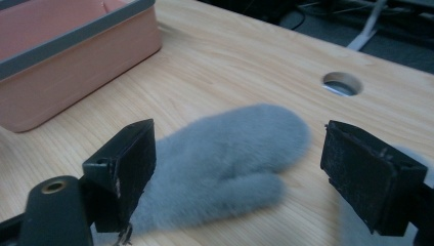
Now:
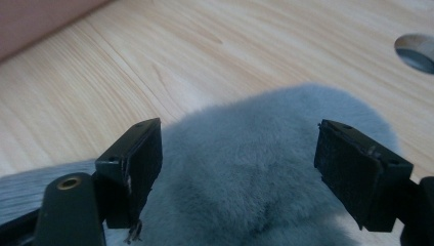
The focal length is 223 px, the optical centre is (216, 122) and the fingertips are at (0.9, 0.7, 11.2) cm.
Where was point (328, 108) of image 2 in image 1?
[269, 115]
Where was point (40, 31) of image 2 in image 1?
[100, 82]
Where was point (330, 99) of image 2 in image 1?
[270, 111]
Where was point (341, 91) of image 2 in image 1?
[281, 106]
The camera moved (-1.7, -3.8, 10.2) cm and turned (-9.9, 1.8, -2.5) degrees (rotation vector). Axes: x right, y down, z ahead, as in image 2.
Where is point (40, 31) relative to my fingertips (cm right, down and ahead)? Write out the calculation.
In image 1: (100, 82)
Lens distortion: small
Corrected for the turn = (100, 82) rotated by (9.9, -1.8, 2.5) degrees = (88, 34)
Parallax in x = 88 - 40 = 48 px
Pixels from centre = 88 - 216 = -128 px
Depth = (focal length * move right - pixels from centre * move ahead) / parallax = (223 * (-1.7) - (-128) * 10.2) / 48 = (-379.1 - (-1305.6)) / 48 = 926.5 / 48 = 19.3 cm
Right of the camera ≈ -15.4 cm
Down from the camera ≈ -8.0 cm
From the fingertips = (right, down, depth) - fingertips = (-15.4, -8.0, 19.3) - (0.9, 0.7, 11.2) = (-16.3, -8.7, 8.1) cm
Between the fingers? no
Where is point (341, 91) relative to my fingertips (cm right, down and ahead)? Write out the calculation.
In image 1: (281, 106)
Lens distortion: small
Corrected for the turn = (281, 106) rotated by (9.9, -1.8, 2.5) degrees = (277, 70)
Parallax in x = 277 - 341 = -64 px
Pixels from centre = 277 - 216 = 61 px
Depth = (focal length * move right - pixels from centre * move ahead) / parallax = (223 * (-1.7) - 61 * 10.2) / (-64) = (-379.1 - 622.2) / (-64) = -1001.3 / (-64) = 15.6 cm
Right of the camera = (x - centre x) * depth / focal length = (341 - 216) * 15.6 / 223 = 8.7 cm
Down from the camera = (y - centre y) * depth / focal length = (91 - 122) * 15.6 / 223 = -2.2 cm
From the fingertips = (right, down, depth) - fingertips = (8.7, -2.2, 15.6) - (0.9, 0.7, 11.2) = (7.8, -2.9, 4.4) cm
Between the fingers? no
